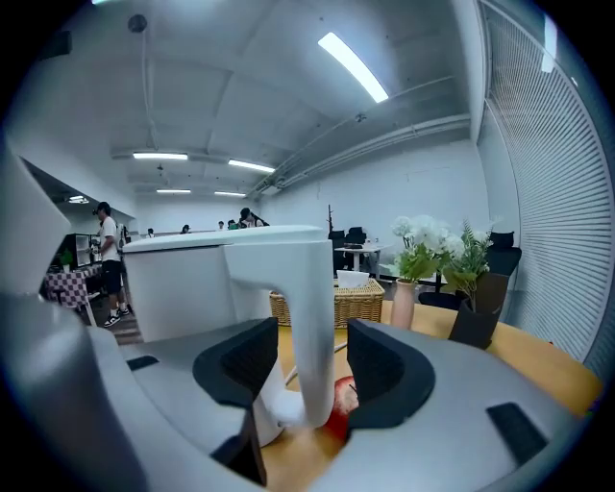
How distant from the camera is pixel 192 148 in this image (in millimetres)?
2932

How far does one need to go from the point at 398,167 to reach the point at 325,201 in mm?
2134

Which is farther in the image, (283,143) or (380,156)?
(283,143)

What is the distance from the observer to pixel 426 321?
316 mm

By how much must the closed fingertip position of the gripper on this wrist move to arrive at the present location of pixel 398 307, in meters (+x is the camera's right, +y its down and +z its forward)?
(0.222, 0.098, 0.198)

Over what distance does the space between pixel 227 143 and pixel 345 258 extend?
166.30 inches

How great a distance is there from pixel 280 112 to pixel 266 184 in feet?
8.724

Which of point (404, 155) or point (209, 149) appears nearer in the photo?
point (404, 155)

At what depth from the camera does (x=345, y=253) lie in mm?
2675

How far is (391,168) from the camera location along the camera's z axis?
2.622 meters

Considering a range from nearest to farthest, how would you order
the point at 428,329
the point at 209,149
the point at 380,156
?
the point at 428,329
the point at 380,156
the point at 209,149

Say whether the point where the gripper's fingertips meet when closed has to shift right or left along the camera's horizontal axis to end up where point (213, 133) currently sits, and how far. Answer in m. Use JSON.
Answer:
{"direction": "left", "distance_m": 2.348}

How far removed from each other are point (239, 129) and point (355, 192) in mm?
3263

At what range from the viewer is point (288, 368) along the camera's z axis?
22.3 cm

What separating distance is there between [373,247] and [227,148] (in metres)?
4.515

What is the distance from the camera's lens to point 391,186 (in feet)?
8.739

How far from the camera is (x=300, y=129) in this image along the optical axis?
316.0cm

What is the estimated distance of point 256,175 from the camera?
5.085 metres

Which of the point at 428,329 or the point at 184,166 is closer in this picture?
the point at 428,329

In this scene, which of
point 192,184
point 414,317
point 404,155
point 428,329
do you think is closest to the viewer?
point 428,329

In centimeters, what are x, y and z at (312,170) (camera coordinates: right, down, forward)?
(9.2, -205.3, 370.3)

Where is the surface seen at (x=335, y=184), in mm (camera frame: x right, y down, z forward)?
(727, -1673, 3791)

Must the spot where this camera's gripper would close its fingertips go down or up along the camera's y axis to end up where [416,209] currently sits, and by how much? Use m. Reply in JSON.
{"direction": "up", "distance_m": 0.740}

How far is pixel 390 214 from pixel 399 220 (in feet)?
9.551

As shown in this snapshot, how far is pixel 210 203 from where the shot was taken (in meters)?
4.831

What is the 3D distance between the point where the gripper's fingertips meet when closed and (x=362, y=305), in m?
0.291

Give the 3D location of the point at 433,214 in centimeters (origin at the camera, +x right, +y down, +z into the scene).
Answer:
(219.6, -54.7, 207.7)
